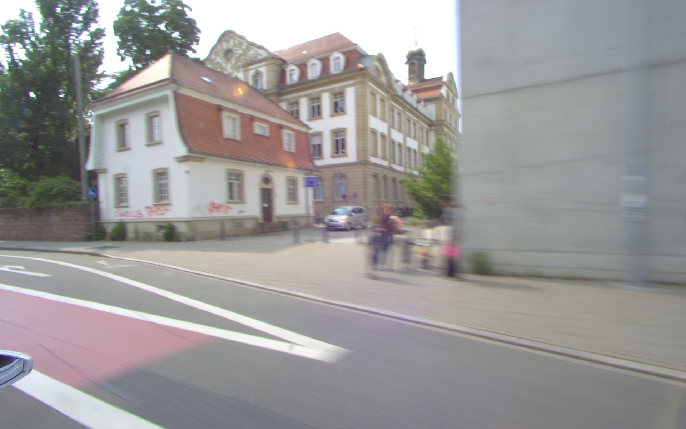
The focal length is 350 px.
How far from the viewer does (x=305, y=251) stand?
40.5 ft

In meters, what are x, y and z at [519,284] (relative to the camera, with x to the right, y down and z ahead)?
(3.39, 1.18, 6.76)

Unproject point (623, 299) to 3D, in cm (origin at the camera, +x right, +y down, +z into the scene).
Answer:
(442, 119, 554)

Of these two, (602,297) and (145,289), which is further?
(145,289)

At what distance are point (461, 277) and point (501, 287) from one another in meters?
0.95

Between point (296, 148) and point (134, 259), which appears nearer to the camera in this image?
point (134, 259)

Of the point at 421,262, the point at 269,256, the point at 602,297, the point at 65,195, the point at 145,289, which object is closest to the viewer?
the point at 602,297

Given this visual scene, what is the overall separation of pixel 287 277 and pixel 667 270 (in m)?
7.52

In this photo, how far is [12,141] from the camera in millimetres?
27601

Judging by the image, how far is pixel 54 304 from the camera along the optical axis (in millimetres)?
6238

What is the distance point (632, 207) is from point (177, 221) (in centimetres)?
1881

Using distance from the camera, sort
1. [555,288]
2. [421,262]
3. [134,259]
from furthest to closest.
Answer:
[134,259], [421,262], [555,288]

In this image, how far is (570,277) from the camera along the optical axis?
697cm

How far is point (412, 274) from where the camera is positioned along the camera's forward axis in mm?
8107

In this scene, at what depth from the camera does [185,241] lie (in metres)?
17.7

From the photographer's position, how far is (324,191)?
39.4 metres

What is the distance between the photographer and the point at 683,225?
20.2 feet

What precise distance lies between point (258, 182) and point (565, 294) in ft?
63.6

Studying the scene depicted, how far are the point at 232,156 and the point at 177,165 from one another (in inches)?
115

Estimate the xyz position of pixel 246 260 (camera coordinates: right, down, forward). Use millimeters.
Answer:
(-3068, 1210, 11133)

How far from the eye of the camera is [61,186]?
80.5 ft

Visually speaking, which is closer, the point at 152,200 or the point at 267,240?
the point at 267,240

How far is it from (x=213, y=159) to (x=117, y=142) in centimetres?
681
